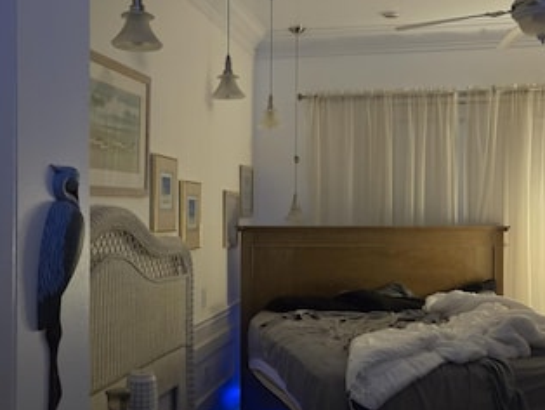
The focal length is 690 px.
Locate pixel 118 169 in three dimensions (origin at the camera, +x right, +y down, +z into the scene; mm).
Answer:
(-652, -151, 2891)

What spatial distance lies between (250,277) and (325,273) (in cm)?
53

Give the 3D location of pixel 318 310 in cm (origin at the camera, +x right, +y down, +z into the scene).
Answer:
(29, 67, 445)

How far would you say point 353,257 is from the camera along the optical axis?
4.82m

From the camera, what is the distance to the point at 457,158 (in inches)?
202

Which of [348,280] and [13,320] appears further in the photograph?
[348,280]

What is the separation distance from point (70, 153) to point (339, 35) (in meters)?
4.14

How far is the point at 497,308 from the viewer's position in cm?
386

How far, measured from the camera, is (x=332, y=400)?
9.25 feet

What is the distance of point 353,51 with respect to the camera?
5264 mm

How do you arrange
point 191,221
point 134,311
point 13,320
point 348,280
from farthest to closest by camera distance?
point 348,280 > point 191,221 > point 134,311 > point 13,320

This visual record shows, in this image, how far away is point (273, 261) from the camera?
15.4 feet

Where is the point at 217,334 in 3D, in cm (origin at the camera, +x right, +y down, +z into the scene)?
(-35, 81, 432)

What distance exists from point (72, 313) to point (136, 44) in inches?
51.2

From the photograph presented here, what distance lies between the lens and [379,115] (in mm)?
5201

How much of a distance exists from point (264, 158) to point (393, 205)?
3.41ft

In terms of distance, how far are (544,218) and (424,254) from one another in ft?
3.00

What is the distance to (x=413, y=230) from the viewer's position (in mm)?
4889

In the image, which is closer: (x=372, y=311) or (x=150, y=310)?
(x=150, y=310)

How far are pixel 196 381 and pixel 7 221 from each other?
300cm

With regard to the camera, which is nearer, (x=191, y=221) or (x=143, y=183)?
(x=143, y=183)

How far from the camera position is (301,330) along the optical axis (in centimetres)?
382

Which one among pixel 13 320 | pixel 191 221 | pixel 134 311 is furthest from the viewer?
pixel 191 221
